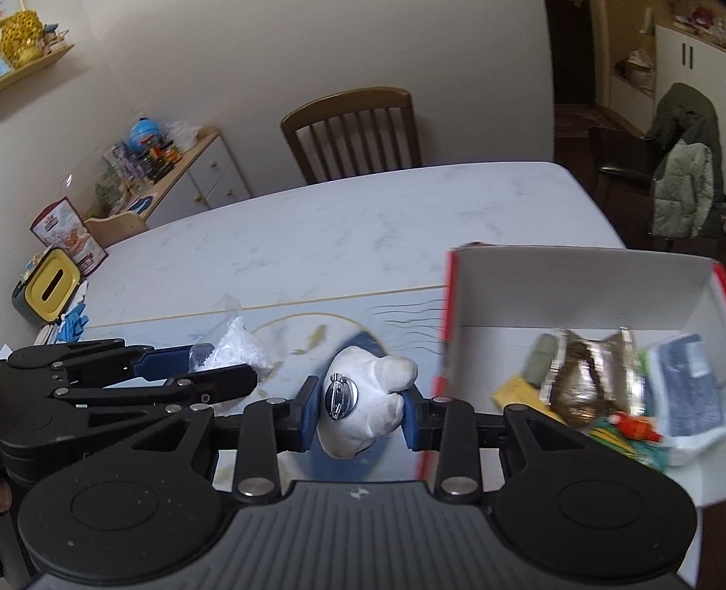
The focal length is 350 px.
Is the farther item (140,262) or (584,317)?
(140,262)

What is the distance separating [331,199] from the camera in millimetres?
601

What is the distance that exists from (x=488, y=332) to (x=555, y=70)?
2858 mm

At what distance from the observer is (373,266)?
460mm

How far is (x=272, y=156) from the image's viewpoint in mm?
1281

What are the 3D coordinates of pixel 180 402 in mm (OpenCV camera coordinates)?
(-85, 50, 141)

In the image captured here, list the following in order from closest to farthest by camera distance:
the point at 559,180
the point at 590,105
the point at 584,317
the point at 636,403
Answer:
the point at 636,403, the point at 584,317, the point at 559,180, the point at 590,105

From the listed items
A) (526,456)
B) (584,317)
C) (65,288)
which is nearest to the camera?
(526,456)

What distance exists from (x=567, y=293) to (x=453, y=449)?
0.921 feet

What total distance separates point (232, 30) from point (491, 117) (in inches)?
38.67

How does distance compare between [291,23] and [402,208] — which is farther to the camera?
[291,23]

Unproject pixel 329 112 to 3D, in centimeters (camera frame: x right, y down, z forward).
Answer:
(-10.9, -60.4, 103.7)

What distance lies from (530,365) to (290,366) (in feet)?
0.84

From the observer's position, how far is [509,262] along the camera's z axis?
281 mm

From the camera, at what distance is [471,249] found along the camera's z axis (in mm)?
282

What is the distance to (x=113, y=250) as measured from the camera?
788 mm

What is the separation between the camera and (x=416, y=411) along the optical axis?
3.94 inches

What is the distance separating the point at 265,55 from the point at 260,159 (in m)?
0.44

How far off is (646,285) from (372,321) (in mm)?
303

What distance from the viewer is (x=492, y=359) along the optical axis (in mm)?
325

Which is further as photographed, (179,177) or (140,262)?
(179,177)

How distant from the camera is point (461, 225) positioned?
1.541 ft

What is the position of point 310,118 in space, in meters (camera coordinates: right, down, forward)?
(-0.174, -0.591, 1.048)
